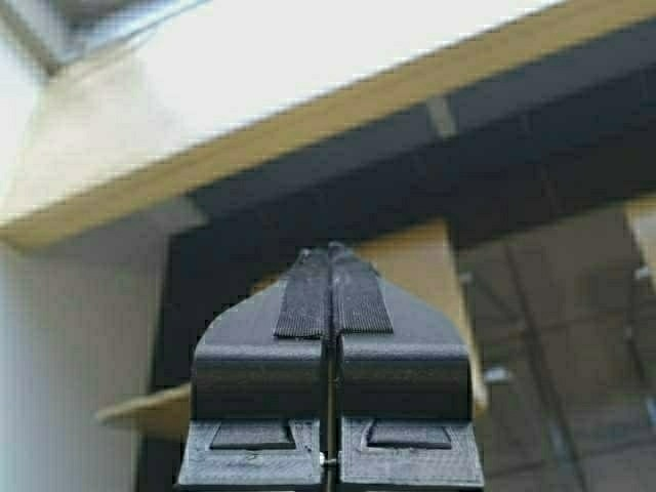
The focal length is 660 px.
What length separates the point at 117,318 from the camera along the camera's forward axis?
1475mm

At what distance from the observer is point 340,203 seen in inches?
67.14

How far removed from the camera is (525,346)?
1.359m

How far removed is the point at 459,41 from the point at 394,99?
0.434 ft

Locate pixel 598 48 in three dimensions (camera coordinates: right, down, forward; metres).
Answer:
(0.521, -0.395, 1.437)

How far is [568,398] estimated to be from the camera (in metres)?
1.293

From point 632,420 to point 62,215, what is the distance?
1.094 m

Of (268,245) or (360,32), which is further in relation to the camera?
(268,245)

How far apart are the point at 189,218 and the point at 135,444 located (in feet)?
1.930

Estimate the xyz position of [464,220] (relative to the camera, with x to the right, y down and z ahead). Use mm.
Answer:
(269, -25, 1662)

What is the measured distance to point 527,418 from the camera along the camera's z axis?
1.284 m

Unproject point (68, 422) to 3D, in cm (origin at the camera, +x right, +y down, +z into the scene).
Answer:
(-54.7, 36.5, 125.8)

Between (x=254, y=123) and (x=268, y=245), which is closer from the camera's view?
(x=254, y=123)

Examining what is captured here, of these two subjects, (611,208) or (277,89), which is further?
(611,208)

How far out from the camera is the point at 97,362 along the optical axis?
4.531ft

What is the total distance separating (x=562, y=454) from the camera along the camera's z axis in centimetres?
123.9

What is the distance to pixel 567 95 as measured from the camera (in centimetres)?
152.6

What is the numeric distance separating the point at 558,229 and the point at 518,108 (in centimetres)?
29.9

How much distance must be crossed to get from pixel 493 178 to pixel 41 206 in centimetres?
105.4

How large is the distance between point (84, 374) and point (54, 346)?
9.4 cm

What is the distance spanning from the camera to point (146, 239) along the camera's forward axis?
5.559ft
